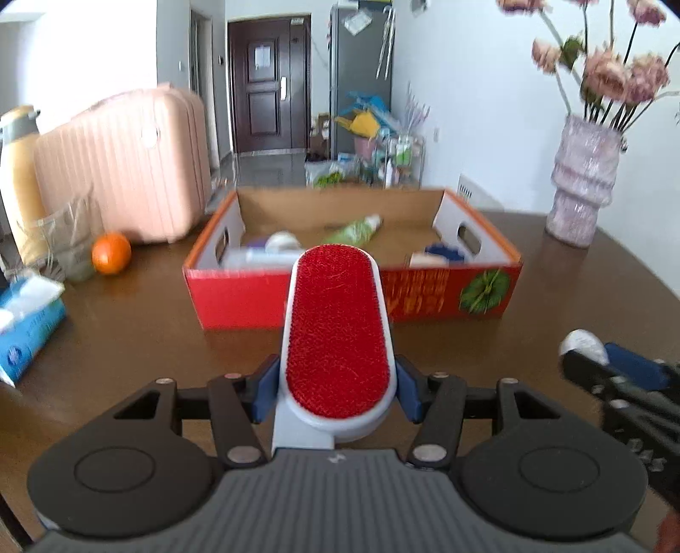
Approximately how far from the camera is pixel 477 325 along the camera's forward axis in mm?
309

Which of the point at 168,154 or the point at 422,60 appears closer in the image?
the point at 168,154

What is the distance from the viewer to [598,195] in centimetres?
40.6

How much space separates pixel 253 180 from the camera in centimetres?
330.1

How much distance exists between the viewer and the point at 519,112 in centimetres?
87.7

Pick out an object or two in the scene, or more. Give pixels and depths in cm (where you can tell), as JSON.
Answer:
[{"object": "brown table", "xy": [140, 323], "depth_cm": 30.1}, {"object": "tissue pack", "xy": [26, 332]}, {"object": "pink suitcase", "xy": [128, 170], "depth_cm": 36.2}, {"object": "lint brush", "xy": [338, 336], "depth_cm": 14.3}, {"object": "open cardboard box", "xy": [238, 294], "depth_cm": 27.0}]

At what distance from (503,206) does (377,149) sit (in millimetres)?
1214

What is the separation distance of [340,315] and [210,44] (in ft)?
13.926

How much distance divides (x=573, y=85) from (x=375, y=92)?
2.297 metres

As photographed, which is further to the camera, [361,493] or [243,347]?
[243,347]

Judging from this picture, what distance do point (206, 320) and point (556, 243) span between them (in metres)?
0.579

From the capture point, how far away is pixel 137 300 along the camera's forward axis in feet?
1.095

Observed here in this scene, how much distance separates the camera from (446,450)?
61 mm

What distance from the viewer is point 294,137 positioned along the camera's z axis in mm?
4268

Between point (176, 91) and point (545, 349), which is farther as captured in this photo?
point (176, 91)

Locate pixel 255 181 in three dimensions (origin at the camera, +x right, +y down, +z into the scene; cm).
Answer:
(-90.4, -111.7, 326.7)

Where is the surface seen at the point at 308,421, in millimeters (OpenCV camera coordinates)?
(-11, 53, 114)

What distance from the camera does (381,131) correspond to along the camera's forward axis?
6.847 ft
